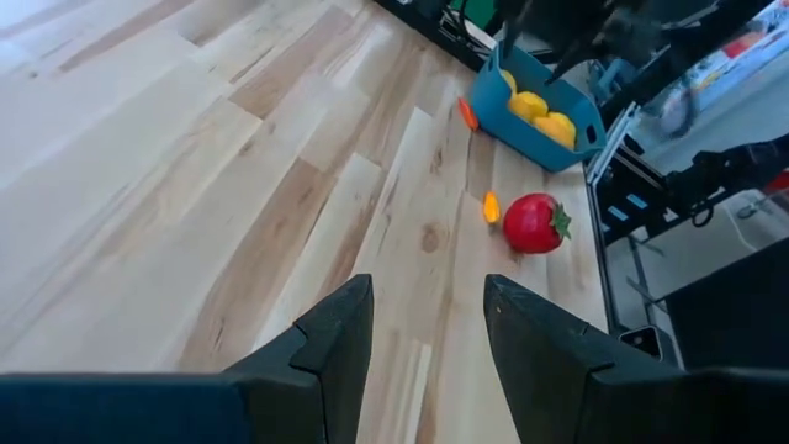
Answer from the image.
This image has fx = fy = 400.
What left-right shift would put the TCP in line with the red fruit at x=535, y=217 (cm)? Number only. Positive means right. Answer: 13.6
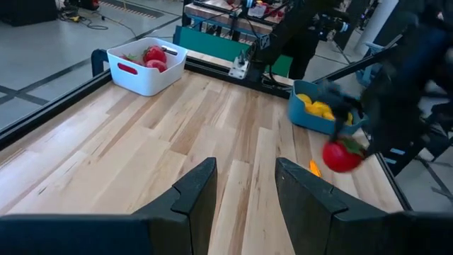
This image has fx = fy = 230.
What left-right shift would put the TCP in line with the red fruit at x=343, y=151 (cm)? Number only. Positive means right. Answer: 18.1
